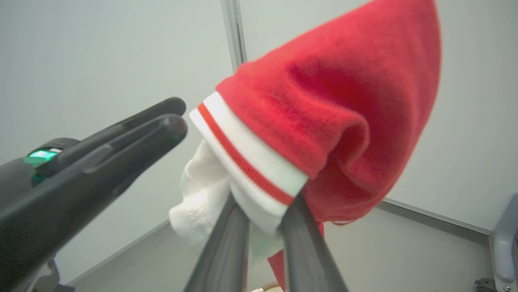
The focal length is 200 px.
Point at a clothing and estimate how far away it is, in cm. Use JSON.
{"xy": [310, 123], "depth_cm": 6.7}
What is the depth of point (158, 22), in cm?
60.6
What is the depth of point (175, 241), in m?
0.774
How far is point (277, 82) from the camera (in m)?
0.067
